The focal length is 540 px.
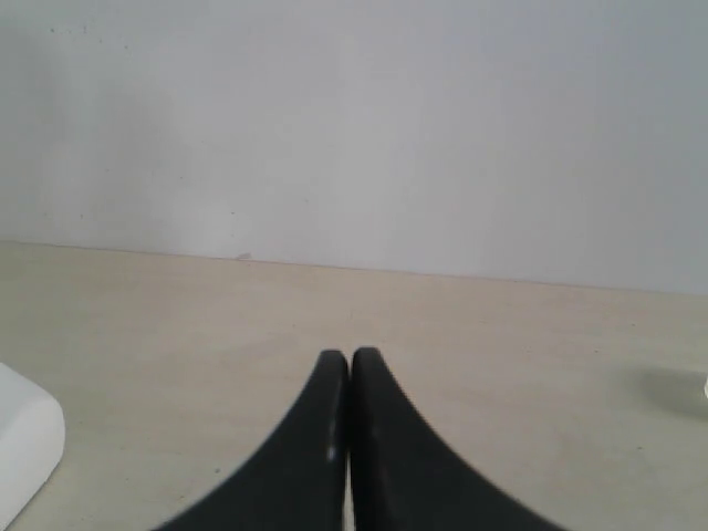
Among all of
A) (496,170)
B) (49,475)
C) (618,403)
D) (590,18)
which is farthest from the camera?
(496,170)

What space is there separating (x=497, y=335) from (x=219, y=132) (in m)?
0.408

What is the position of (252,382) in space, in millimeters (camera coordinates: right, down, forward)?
(-91, 126, 497)

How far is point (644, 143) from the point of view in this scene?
0.633 meters

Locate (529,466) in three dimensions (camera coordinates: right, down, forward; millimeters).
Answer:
(133, 168, 415)

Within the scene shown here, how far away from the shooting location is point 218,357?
1.743 ft

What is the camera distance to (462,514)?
2.41 inches

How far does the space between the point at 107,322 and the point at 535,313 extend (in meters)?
0.479

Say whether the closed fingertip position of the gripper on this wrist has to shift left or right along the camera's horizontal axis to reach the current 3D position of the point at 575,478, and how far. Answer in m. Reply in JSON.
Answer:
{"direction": "right", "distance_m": 0.165}

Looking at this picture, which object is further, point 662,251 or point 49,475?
point 662,251

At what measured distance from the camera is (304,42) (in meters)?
0.624

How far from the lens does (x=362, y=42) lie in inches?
24.32

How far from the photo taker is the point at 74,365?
1.675 feet

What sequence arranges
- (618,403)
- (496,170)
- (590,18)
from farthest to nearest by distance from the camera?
(496,170) → (590,18) → (618,403)

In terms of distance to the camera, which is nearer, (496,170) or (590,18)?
(590,18)

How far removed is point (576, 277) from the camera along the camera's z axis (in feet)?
2.328

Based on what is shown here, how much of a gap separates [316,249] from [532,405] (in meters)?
0.348

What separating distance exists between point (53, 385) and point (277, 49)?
1.365 ft

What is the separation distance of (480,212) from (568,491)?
1.191 feet

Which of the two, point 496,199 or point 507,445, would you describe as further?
point 496,199

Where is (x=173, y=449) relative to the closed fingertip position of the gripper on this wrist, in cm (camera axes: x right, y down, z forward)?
(-13.5, 12.4, 29.6)

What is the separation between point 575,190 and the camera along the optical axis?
0.664m

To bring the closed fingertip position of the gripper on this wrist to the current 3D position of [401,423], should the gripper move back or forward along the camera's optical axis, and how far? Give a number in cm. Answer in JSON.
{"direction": "back", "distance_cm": 3.5}

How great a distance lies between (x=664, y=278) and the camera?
69.9 cm

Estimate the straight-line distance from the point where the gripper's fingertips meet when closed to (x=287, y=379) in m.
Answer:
0.398

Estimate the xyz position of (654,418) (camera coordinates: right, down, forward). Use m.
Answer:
(0.260, 0.151, 0.475)

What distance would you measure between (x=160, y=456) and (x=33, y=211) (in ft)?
1.600
